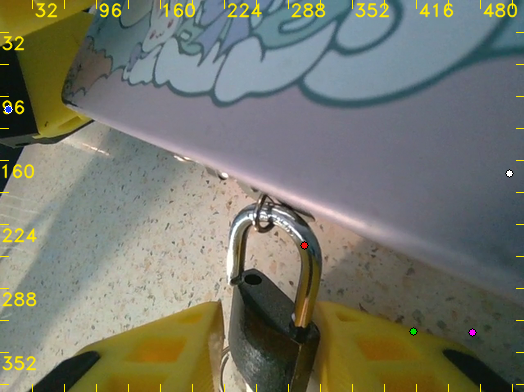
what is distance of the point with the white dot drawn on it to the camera Around 2.9 cm.
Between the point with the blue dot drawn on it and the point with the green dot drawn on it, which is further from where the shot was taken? The point with the blue dot drawn on it.
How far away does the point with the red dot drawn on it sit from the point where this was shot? Around 7.1 cm.
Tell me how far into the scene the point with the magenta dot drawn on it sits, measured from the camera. Around 7.8 cm.
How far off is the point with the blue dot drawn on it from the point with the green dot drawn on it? Around 15.9 cm.
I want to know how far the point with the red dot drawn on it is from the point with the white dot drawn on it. Around 4.6 cm.
